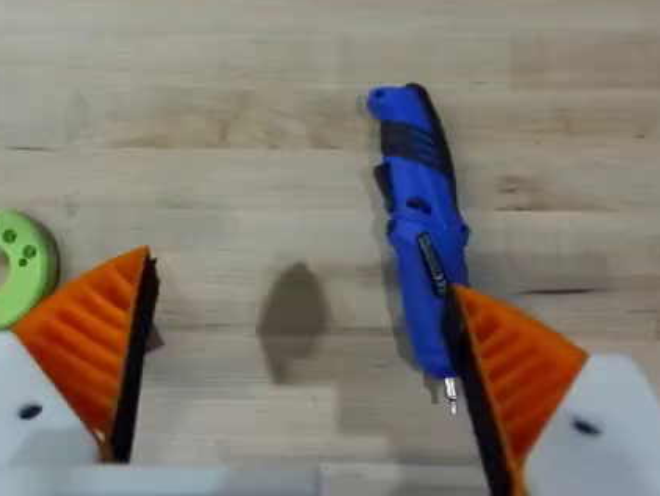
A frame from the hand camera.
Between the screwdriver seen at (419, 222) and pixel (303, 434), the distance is 17 centimeters.
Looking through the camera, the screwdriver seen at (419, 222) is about 38 centimeters away.
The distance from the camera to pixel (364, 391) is 41 centimeters.
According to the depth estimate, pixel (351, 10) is 44 centimeters from the camera.
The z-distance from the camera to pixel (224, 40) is 44 centimeters.
